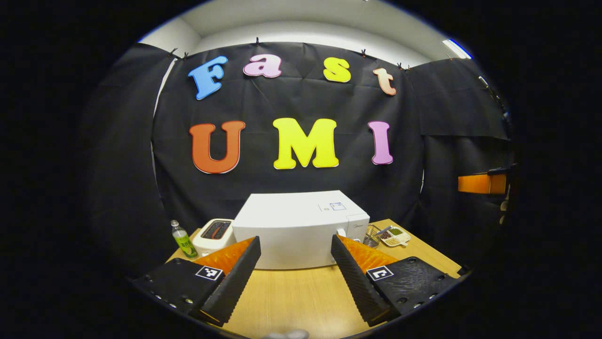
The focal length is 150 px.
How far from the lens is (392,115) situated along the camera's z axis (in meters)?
0.797

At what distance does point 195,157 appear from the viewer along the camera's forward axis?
2.070 feet

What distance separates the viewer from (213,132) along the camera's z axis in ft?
2.134

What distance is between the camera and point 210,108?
0.630 metres

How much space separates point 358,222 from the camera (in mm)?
396

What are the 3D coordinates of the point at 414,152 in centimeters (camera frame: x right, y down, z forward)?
(82.6, -16.1, 84.0)

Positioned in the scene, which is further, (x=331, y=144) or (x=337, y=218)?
(x=331, y=144)

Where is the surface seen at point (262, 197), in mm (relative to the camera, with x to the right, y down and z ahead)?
(-144, 115, 567)

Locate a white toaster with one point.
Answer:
[213,231]

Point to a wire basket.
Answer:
(373, 235)

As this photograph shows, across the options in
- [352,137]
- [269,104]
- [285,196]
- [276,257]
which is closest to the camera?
[276,257]

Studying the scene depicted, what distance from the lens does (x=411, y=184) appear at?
866 millimetres

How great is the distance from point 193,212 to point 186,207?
53mm

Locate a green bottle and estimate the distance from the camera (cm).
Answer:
(183, 240), 35.6 cm

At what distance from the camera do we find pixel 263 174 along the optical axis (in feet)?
2.411

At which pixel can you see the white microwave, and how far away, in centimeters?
[301, 228], 37.5 centimeters

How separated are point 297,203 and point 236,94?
0.697 m

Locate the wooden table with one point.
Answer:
(301, 296)

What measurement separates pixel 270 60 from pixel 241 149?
2.134 feet

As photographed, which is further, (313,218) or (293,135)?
(293,135)

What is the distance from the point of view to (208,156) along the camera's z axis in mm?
651

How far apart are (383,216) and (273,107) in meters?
1.037
